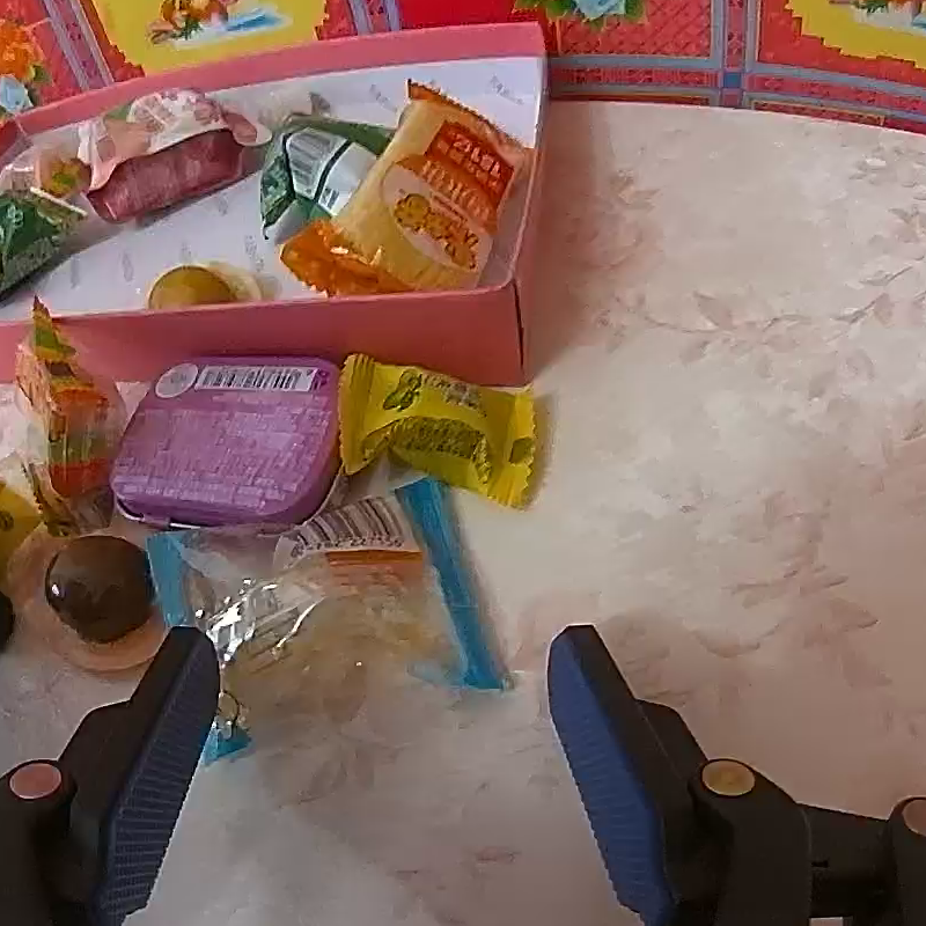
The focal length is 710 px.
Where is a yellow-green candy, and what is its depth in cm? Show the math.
Pixel: (445, 433)
Edges: (341, 413), (542, 452)
Span in pixels = sqrt((542 - 341)^2 + (452 - 413)^2) = 205 px
Physical span: about 4.5 cm
Depth = focal length * physical span / span in pixels = 710 * 4.5 / 205 = 15.6 cm
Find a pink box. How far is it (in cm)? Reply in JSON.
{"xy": [200, 340], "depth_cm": 17.5}
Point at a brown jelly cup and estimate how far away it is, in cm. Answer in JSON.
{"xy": [97, 595], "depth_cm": 14.6}
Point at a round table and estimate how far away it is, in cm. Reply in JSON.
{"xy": [850, 491], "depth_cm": 13.5}
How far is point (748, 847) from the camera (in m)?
0.060
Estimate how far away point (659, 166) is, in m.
0.221
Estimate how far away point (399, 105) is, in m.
0.273
